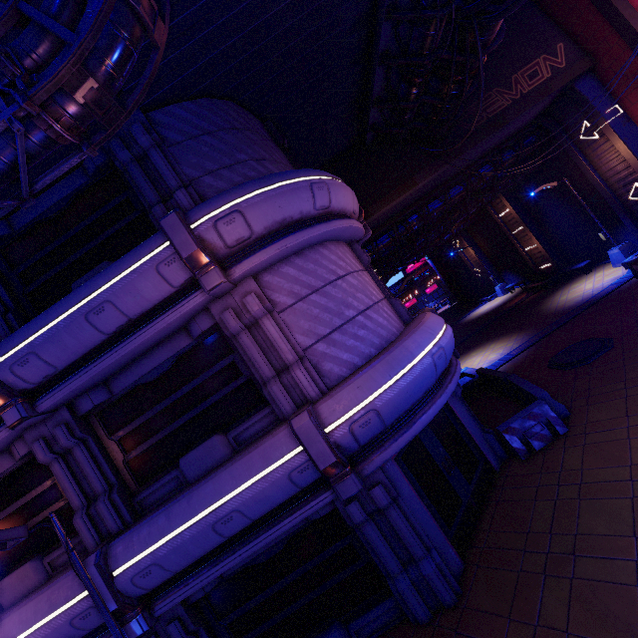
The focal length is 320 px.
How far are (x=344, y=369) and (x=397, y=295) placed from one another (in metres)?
45.6

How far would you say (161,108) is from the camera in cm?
763

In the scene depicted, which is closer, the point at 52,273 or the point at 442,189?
the point at 52,273

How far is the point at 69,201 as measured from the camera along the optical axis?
7.72m

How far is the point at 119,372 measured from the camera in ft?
24.1

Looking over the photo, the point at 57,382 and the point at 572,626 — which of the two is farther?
the point at 57,382

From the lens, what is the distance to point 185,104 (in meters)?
7.83

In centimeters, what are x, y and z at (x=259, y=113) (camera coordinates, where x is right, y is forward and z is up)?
(-186, 999, 645)

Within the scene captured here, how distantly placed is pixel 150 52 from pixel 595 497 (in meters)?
12.9

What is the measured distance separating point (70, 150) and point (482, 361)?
18959mm

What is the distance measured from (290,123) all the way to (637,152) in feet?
52.3

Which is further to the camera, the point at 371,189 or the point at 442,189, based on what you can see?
the point at 442,189

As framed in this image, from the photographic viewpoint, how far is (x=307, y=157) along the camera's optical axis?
1377 centimetres

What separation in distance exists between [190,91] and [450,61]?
28.3 ft

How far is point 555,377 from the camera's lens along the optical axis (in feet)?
37.3

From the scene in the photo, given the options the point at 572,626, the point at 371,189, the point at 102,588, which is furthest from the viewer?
the point at 371,189

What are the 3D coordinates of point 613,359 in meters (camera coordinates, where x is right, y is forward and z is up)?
(9.43, 10.21, -1.29)

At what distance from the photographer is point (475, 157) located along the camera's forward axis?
16766 millimetres

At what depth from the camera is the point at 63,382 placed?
6.60 meters

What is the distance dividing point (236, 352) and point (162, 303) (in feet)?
6.07

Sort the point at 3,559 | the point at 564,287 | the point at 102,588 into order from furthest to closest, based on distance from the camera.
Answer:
1. the point at 564,287
2. the point at 3,559
3. the point at 102,588

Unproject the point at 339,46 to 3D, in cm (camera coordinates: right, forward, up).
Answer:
(61, 956, 817)

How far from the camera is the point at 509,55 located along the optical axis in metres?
15.1
